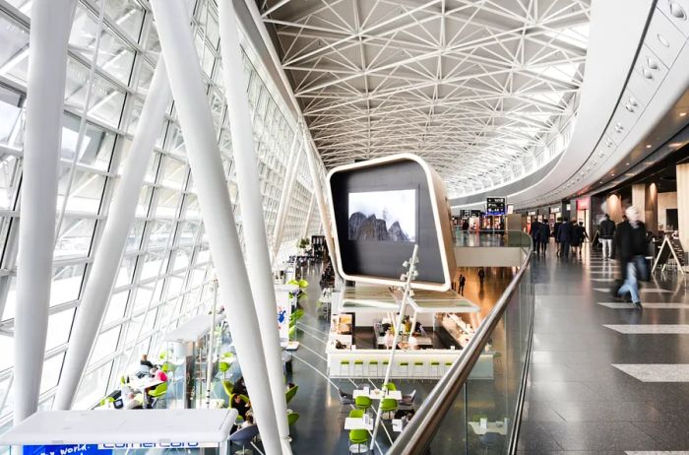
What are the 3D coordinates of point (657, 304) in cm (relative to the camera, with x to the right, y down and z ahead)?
(682, 168, 945)

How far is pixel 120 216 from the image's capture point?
27.1 ft

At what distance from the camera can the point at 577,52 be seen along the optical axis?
85.3 feet

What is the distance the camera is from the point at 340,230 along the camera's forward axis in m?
17.6

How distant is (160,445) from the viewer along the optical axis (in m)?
4.80

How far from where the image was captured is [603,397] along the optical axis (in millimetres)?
4566

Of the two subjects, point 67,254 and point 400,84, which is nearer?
point 67,254

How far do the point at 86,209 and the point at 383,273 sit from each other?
1004 centimetres

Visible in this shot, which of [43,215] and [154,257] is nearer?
[43,215]

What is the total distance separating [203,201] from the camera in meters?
6.71

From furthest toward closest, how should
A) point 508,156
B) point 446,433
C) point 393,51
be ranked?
point 508,156 > point 393,51 > point 446,433

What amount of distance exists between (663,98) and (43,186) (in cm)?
1472

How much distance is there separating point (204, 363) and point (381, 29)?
20.7 metres

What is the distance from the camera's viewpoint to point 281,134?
3403 centimetres

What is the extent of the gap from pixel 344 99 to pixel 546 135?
22450 mm

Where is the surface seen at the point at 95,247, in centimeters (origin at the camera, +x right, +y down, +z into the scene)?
(-724, 59, 1267)

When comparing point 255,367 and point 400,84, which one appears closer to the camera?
point 255,367

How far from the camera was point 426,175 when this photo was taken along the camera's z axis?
14531 mm

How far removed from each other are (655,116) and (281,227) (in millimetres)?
20345

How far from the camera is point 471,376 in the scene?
91.7 inches

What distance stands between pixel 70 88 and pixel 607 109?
58.6 feet

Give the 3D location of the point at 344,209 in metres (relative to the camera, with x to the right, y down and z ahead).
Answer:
(-0.02, -0.73, 17.45)

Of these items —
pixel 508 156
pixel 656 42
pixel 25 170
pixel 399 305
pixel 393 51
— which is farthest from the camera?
pixel 508 156
